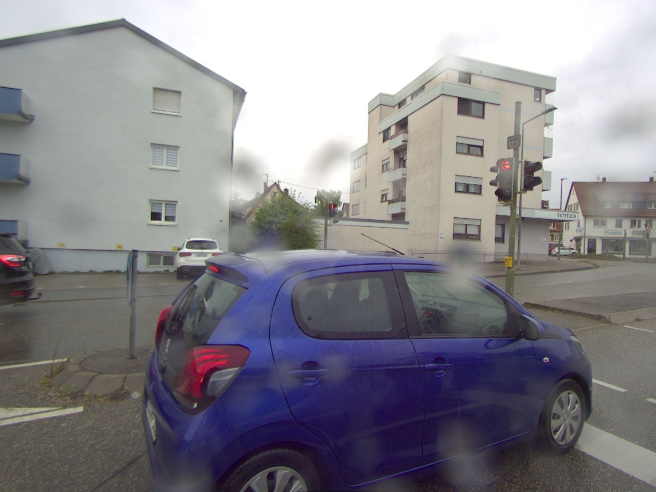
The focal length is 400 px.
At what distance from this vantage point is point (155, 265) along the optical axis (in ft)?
65.6

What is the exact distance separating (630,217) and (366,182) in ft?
169

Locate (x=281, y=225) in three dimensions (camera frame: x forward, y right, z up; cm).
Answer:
(1700, -195, 83)

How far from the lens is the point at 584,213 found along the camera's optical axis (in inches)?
2630

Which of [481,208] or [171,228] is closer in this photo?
[171,228]

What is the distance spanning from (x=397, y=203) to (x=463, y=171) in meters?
6.24

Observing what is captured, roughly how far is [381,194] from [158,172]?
75.8 ft

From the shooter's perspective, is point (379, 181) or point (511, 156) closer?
point (511, 156)

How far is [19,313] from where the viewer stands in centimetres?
744

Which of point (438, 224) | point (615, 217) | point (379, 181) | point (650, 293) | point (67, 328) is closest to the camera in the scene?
point (650, 293)

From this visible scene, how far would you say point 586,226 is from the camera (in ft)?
219

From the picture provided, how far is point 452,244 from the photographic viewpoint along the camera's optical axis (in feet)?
96.7

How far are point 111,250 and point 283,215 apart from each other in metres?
8.51

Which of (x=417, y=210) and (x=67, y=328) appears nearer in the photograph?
(x=67, y=328)

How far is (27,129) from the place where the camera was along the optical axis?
18266 millimetres

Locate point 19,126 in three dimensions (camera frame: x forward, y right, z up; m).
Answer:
(18.15, -13.53, 5.05)

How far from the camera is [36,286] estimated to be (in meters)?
7.57

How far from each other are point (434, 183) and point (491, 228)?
5786 mm

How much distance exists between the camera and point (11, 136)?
59.3 ft

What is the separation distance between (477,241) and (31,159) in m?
27.3

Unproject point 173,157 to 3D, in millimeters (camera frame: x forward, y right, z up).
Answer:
(20348, -7668, 4248)

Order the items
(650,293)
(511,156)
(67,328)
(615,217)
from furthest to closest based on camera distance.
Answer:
(615,217)
(67,328)
(650,293)
(511,156)

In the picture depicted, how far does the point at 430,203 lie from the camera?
29.8 metres
